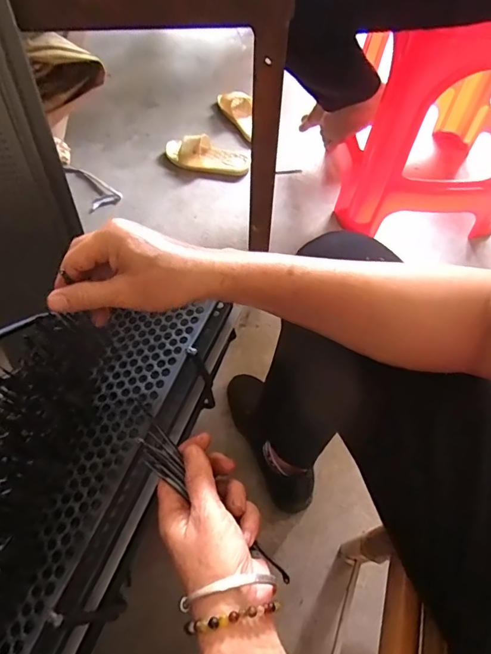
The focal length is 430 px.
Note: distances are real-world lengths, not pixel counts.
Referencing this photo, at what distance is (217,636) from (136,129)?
1304 mm

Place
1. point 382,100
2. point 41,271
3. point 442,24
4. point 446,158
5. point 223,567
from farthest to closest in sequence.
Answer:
point 446,158 → point 382,100 → point 442,24 → point 41,271 → point 223,567

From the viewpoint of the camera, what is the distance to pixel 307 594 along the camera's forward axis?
0.67 m

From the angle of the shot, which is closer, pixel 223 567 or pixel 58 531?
pixel 223 567

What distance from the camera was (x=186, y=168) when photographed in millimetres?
1167

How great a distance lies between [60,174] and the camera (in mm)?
548

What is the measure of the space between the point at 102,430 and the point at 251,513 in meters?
0.14

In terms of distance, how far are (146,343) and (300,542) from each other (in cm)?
49.1

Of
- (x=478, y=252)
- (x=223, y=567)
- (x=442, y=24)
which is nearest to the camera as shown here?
(x=223, y=567)

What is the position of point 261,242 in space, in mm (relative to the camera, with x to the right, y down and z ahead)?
(28, -151, 772)

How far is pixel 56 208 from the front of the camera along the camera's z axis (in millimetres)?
548

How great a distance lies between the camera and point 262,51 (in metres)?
0.51

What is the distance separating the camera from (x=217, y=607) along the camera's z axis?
258 mm

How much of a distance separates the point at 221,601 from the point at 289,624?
486mm

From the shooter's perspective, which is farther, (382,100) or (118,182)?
(118,182)

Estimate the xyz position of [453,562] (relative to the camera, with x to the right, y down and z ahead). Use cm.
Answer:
(18.8, 21.3, 39.1)

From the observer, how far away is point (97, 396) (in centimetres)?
38.2

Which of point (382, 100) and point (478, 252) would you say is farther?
point (478, 252)

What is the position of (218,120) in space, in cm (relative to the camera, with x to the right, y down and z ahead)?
(-8.2, -63.7, 133.1)

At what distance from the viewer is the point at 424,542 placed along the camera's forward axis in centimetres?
40.4

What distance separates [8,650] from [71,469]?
12.0 centimetres

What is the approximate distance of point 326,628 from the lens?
0.65 meters

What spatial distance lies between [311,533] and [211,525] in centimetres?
50.3
